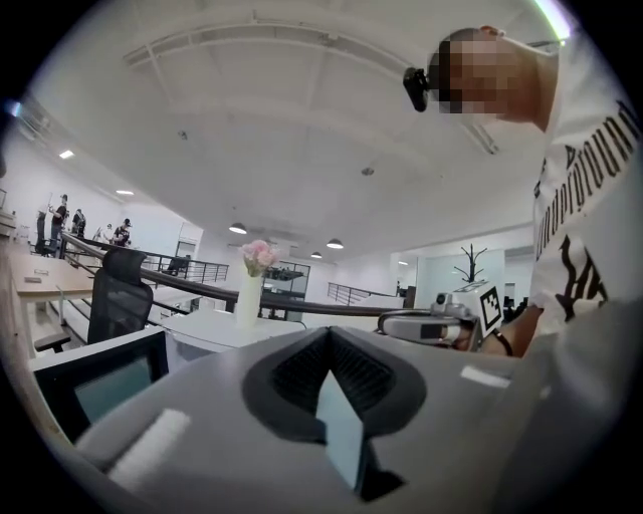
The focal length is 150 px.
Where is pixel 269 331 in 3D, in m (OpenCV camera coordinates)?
(-0.190, 0.270, 0.479)

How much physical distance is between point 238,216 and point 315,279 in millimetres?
4620

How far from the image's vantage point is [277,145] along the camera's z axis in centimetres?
250.7

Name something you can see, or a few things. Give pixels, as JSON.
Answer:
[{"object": "door", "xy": [100, 381]}]

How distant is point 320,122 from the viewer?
199.0 cm

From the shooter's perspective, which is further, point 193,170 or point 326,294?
point 326,294

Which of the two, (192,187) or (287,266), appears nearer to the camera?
(192,187)

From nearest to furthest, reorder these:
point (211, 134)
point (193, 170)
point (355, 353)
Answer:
point (355, 353) → point (211, 134) → point (193, 170)

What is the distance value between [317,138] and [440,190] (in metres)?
2.579

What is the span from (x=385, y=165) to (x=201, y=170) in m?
4.338

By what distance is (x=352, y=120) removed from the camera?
188.7 cm

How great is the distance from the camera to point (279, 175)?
11.209 feet

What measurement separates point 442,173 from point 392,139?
4.506 feet

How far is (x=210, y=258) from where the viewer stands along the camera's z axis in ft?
16.766

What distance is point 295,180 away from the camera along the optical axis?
3.562m

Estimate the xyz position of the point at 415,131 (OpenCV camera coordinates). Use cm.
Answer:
(144.5, -197.1, 178.3)

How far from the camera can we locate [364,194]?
3.749 m

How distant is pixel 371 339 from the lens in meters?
0.081
